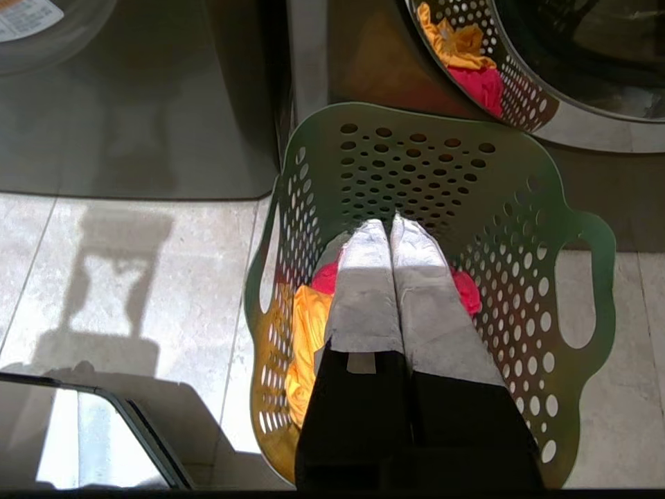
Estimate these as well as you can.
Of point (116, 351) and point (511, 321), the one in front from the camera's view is point (511, 321).
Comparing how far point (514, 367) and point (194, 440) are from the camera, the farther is point (194, 440).
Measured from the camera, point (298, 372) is 51.8 centimetres away.
